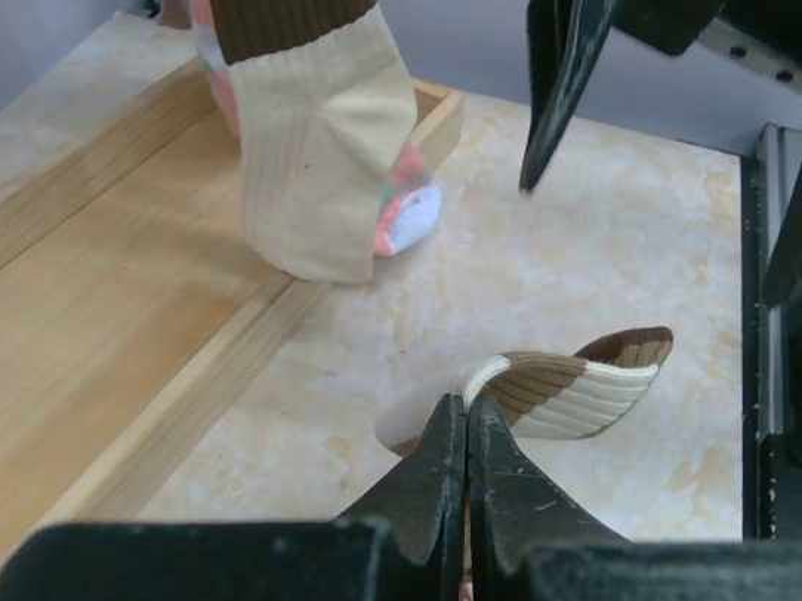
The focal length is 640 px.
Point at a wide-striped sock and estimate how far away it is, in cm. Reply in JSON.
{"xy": [317, 71], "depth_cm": 28.6}
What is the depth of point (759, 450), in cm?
46.3
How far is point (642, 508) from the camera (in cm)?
42.8
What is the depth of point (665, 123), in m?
0.730
